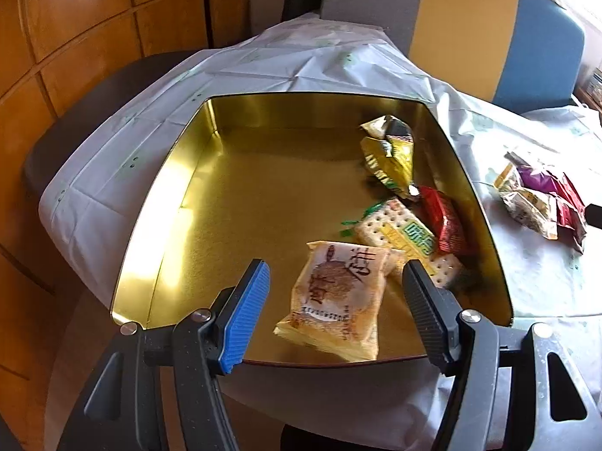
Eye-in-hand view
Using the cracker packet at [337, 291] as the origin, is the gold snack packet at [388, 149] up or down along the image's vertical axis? up
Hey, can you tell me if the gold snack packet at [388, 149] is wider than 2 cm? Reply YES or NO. YES
